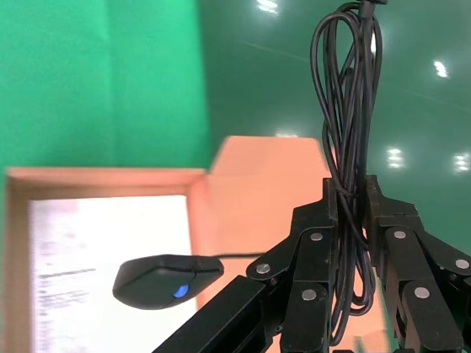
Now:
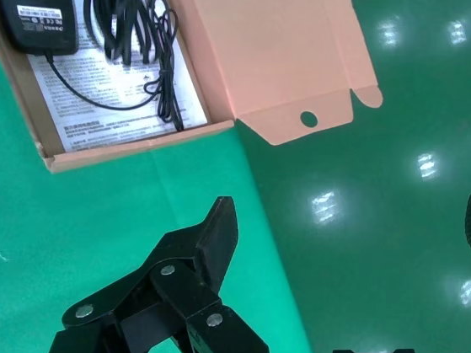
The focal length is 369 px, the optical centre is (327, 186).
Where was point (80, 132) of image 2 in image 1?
out of view
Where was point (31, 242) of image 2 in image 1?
out of view
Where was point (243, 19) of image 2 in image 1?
hidden
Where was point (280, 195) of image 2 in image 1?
out of view
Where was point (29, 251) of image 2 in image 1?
out of view
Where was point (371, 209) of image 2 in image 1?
out of view
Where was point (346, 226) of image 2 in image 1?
out of view
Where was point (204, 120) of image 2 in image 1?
out of view
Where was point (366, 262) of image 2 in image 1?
out of view
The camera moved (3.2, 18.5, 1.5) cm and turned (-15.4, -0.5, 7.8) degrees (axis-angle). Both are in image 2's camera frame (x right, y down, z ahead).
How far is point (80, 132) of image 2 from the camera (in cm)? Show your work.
Match in image 1: out of view, so can't triangulate
Depth by eye ≈ 36.2 cm
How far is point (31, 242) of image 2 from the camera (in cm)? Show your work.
Match in image 1: out of view, so can't triangulate
Depth by eye ≈ 33.1 cm
